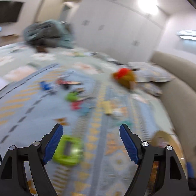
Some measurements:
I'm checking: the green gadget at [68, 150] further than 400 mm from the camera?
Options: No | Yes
No
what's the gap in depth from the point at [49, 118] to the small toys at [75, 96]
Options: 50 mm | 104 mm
104 mm
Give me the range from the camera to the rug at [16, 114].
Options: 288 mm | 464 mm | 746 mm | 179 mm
179 mm
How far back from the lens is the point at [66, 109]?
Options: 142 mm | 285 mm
285 mm
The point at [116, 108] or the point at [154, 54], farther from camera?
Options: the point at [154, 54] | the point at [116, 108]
the point at [154, 54]
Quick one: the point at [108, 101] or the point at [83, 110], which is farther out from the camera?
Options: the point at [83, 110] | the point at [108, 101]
the point at [108, 101]
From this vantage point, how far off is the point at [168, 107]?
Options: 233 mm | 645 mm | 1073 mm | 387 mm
645 mm
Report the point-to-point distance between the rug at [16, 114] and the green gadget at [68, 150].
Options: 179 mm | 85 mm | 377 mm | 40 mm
179 mm
